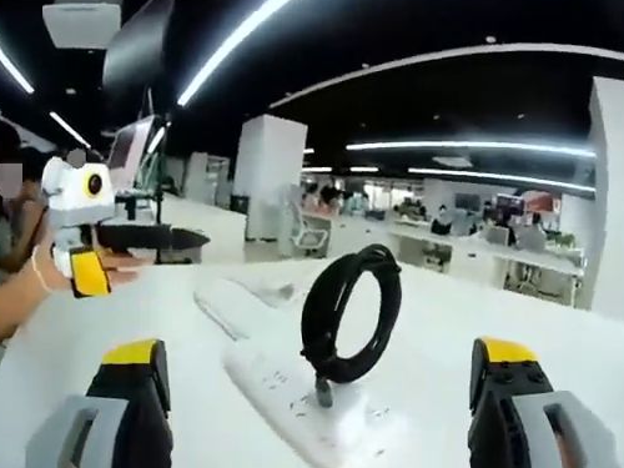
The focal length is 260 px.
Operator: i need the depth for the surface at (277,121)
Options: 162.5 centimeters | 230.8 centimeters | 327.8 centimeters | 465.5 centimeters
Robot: 465.5 centimeters
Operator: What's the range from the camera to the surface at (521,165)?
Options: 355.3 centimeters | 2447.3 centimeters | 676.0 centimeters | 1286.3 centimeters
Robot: 355.3 centimeters
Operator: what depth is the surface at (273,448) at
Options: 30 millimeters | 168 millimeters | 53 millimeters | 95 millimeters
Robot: 168 millimeters
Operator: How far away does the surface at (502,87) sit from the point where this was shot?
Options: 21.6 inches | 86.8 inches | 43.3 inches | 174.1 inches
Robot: 86.8 inches
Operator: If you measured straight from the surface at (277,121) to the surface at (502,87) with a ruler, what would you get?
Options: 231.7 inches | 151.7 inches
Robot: 151.7 inches
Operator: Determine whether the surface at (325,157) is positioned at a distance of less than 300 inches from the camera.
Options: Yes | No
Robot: Yes
